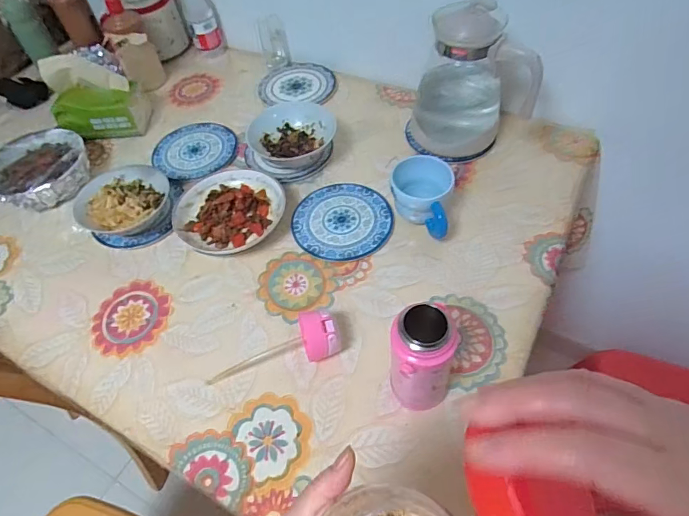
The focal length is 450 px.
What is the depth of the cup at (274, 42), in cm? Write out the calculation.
Endpoints: (267, 15), (280, 67)
Actual size ≈ 12.3 cm
Apparent size = sqrt((280 - 267)^2 + (67 - 15)^2) = 54 px
Depth = focal length * actual size / apparent size = 450 * 12.3 / 54 = 102.5 cm
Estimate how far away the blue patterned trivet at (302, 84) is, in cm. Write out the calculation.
Endpoints: (258, 84), (337, 82)
Actual size ≈ 17.3 cm
Apparent size = sqrt((337 - 258)^2 + (84 - 82)^2) = 79 px
Depth = focal length * actual size / apparent size = 450 * 17.3 / 79 = 98.5 cm
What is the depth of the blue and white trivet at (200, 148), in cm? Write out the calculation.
Endpoints: (154, 166), (234, 132)
Actual size ≈ 17.2 cm
Apparent size = sqrt((234 - 154)^2 + (166 - 132)^2) = 87 px
Depth = focal length * actual size / apparent size = 450 * 17.2 / 87 = 89.0 cm
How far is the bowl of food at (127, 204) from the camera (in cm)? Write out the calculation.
Endpoints: (74, 201), (169, 201)
Actual size ≈ 16.2 cm
Apparent size = 169 - 74 = 95 px
Depth = focal length * actual size / apparent size = 450 * 16.2 / 95 = 76.7 cm
